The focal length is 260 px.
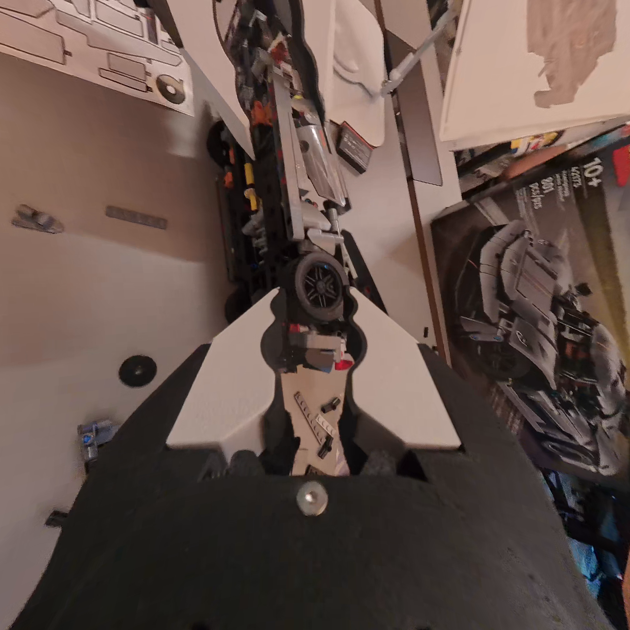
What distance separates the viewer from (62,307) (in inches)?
7.26

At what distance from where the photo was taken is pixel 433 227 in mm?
454

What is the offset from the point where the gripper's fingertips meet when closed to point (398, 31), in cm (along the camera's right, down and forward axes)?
(14.5, -47.9, 30.9)

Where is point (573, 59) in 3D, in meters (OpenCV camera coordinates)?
(0.243, -0.240, 0.249)

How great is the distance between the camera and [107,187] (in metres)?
0.21

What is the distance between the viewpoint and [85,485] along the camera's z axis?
5.5 cm

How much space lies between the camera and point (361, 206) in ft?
1.20

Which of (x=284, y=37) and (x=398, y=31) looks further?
(x=398, y=31)

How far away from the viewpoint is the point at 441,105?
1.725 ft

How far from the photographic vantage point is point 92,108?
0.674 feet

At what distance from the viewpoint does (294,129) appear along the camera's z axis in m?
0.16

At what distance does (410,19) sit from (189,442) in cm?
75.0

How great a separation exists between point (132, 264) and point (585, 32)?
0.45 meters

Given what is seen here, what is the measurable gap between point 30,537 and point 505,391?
0.51 metres

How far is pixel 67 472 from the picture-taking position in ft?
0.58

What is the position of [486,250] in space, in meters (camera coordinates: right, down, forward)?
(0.253, -0.096, 0.390)

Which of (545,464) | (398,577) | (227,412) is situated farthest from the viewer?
(545,464)

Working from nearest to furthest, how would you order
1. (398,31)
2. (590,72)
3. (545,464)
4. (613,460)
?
(590,72) < (613,460) < (545,464) < (398,31)

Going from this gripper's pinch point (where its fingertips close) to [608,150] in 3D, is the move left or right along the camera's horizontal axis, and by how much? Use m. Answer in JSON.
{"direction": "right", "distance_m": 0.314}

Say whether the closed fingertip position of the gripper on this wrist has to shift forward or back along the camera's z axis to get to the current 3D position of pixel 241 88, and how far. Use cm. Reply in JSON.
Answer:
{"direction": "forward", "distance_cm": 4.5}

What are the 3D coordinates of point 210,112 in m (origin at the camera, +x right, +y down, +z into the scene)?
(-0.102, -0.198, 0.258)

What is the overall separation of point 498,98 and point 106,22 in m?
0.35

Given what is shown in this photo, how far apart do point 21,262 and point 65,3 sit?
0.20 m

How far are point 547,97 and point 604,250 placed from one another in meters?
0.17

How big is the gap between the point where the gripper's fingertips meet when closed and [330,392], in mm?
186

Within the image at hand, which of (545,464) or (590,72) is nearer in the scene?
(590,72)

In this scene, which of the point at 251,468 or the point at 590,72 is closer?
the point at 251,468
